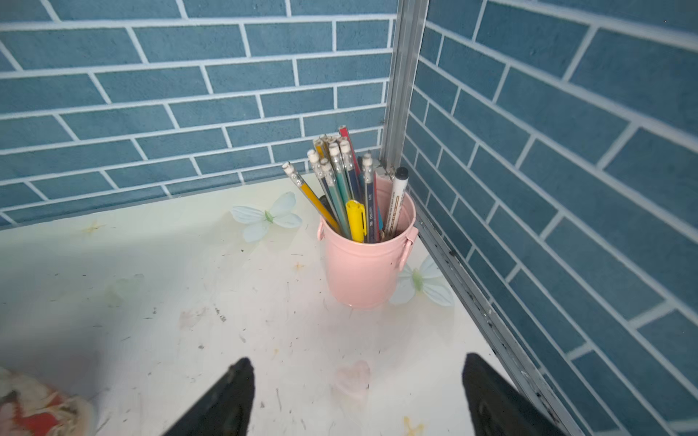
Gripper aimed at the pink cup at (x=364, y=267), within 3 cm? Write 1 for yes and 0 for no.
Answer: 0
